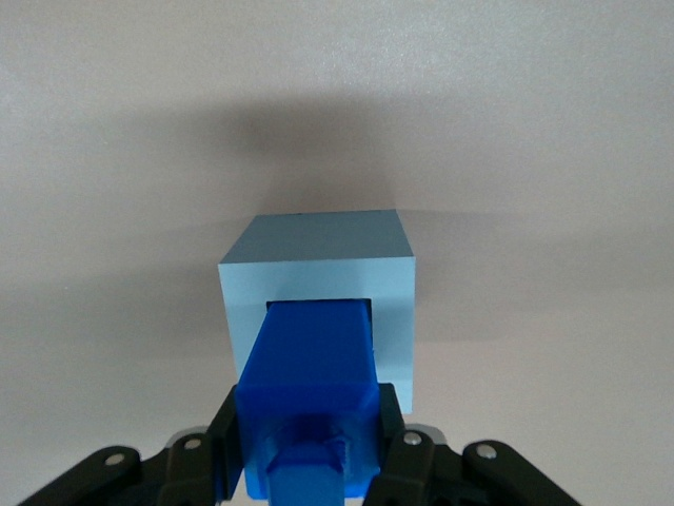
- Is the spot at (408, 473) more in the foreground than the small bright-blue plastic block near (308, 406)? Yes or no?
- Yes
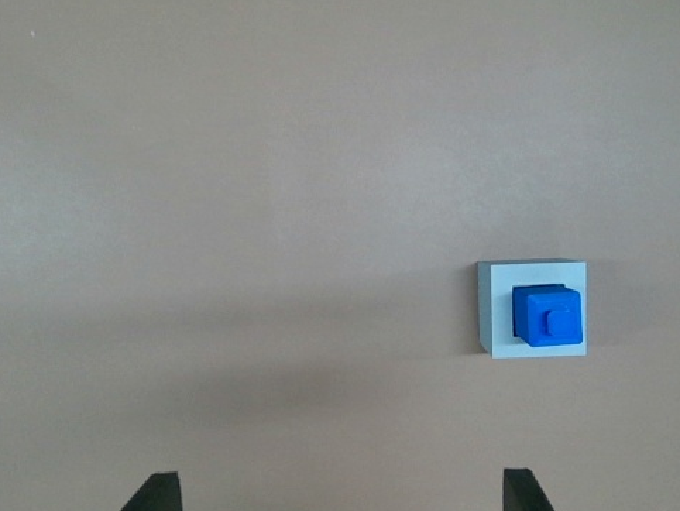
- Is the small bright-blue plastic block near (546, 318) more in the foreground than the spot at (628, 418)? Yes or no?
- Yes
